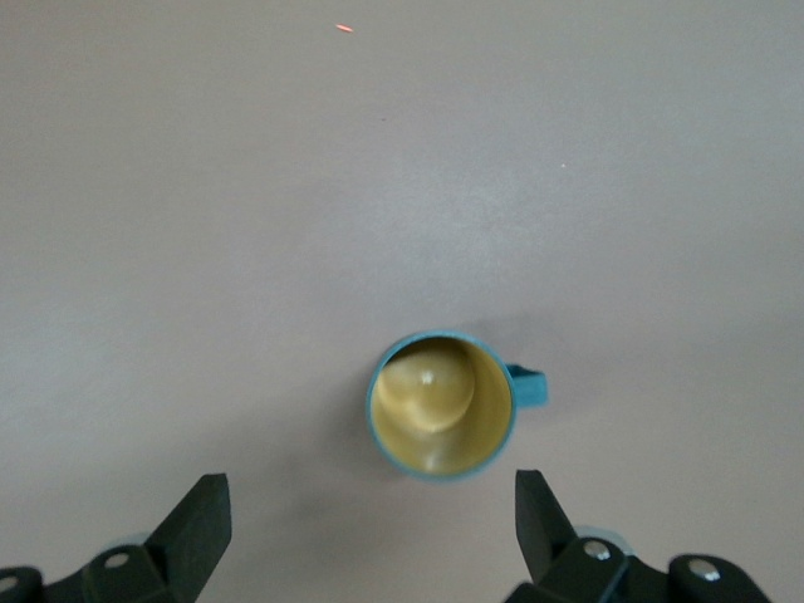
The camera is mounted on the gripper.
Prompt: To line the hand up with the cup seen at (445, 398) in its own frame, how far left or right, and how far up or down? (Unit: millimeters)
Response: The gripper should go 42 mm to the right and 32 mm down.

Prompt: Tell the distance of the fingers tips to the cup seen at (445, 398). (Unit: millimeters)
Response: Around 196 mm to the cup seen at (445, 398).

